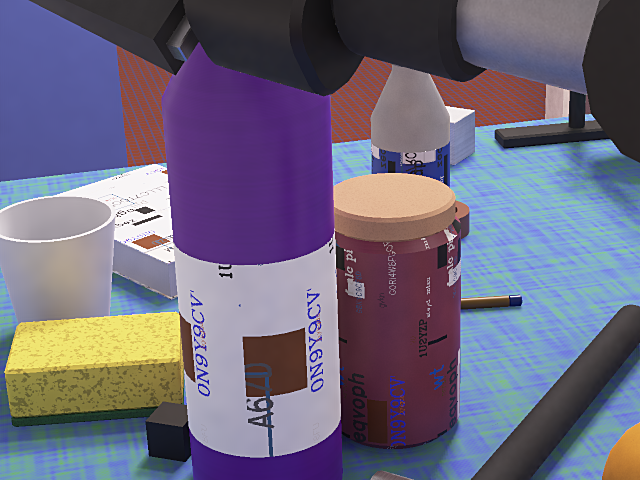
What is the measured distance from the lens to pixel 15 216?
37.84 inches

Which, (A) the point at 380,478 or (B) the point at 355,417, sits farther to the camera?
(B) the point at 355,417

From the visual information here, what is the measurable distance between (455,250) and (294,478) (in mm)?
160

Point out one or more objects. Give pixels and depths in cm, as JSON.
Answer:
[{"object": "jar", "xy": [398, 308], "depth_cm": 76.3}, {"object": "sponge", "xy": [94, 368], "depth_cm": 83.4}]

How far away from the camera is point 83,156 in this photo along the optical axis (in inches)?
130.21

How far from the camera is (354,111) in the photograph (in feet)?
13.595

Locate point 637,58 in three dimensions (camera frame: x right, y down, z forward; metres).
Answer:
(0.089, -0.051, 0.375)

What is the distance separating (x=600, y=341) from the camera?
2.858 feet

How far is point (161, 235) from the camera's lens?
1.052 metres

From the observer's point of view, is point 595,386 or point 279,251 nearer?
point 279,251

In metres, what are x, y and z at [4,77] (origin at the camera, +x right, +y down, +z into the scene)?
(-0.755, -0.389, 3.187)

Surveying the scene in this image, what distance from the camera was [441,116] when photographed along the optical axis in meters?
0.978

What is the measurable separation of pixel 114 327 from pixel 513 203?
0.431 metres

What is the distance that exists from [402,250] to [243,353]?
112 mm

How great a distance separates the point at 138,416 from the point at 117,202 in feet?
1.027

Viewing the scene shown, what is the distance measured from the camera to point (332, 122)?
4049 mm

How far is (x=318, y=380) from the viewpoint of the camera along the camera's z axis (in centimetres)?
72.7

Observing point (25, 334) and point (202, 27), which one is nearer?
point (202, 27)
